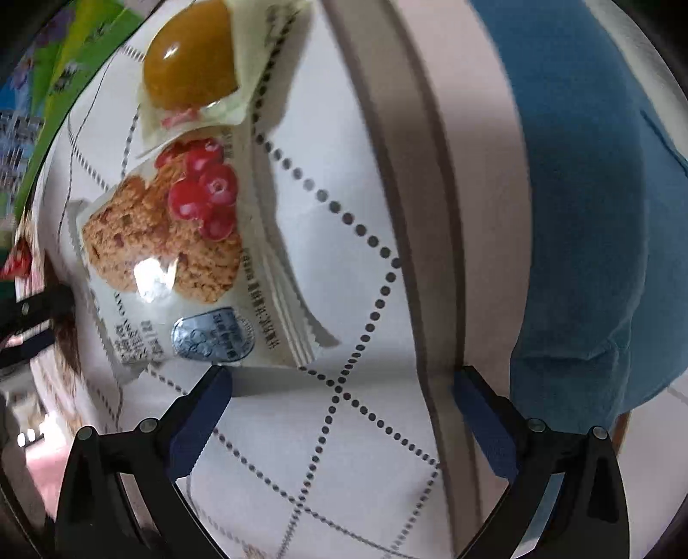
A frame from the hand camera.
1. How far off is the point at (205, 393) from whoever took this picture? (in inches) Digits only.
3.1
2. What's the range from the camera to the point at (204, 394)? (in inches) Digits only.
3.1
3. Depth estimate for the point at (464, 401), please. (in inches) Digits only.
3.6
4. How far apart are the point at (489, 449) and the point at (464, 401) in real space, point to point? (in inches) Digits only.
1.0
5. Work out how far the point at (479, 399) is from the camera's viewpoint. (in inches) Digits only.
3.2
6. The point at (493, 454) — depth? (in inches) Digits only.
2.5
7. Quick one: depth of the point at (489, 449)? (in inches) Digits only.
2.7
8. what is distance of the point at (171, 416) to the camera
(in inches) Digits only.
2.5
